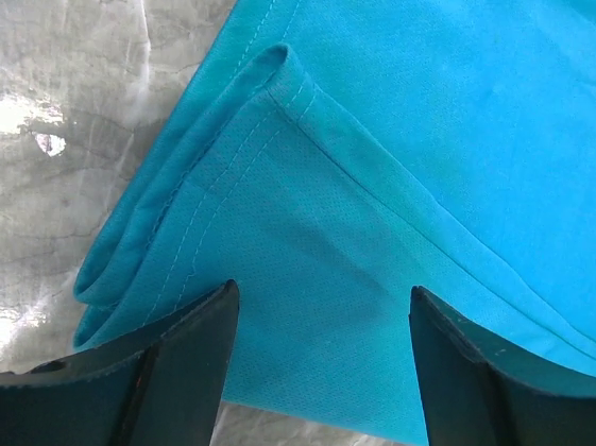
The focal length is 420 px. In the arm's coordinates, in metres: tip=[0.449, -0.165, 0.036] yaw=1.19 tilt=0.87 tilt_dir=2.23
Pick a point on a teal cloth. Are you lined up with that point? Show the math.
Teal cloth: at (471, 143)
Spot straight below the gripper: (298, 282)
Offset right in the image ~ 0.089 m
Offset up in the image ~ 0.058 m
Image right, in the arm's axes = (cos(yaw), sin(yaw)) = (cos(1.19), sin(1.19)) = (0.372, 0.928)
Image up, in the arm's axes = (-sin(yaw), cos(yaw)) = (-0.928, 0.372)
Move = offset right * image right + offset up * image up = 0.089 * (0.372, 0.928) + 0.058 * (-0.928, 0.372) = (-0.021, 0.104) m
New position = tip + move = (0.449, -0.165) + (-0.021, 0.104) = (0.428, -0.061) m
Distance to move = sqrt((-0.021)**2 + 0.104**2) = 0.106 m
Lined up (within 0.02 m)? 0.106 >= 0.02, so no
